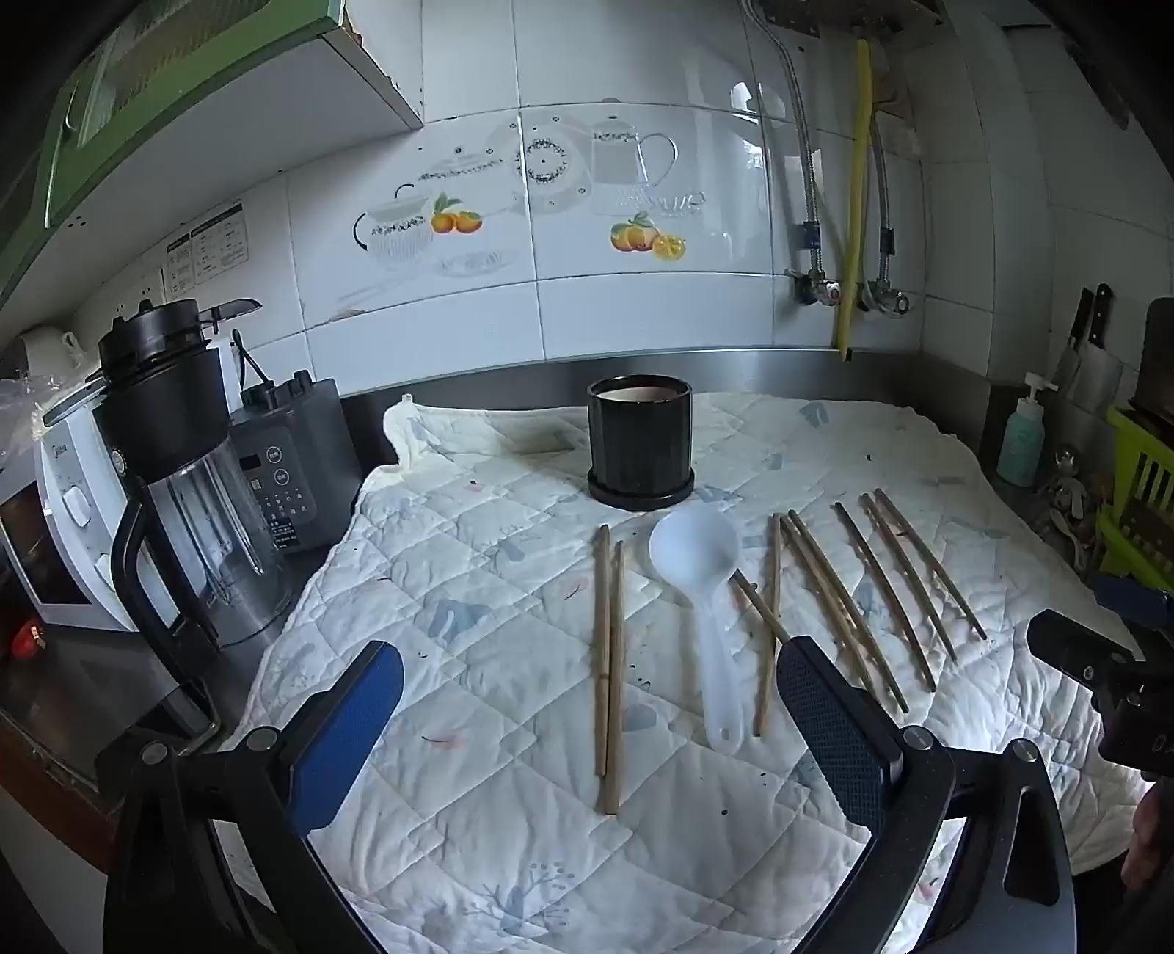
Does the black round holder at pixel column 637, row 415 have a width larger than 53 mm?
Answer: yes
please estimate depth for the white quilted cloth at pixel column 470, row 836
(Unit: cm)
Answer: 18.1 cm
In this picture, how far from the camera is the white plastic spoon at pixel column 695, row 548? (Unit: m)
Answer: 0.367 m
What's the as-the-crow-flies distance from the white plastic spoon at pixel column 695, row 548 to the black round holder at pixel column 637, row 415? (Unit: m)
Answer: 0.130 m
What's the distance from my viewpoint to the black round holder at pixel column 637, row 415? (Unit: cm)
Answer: 40.1 cm
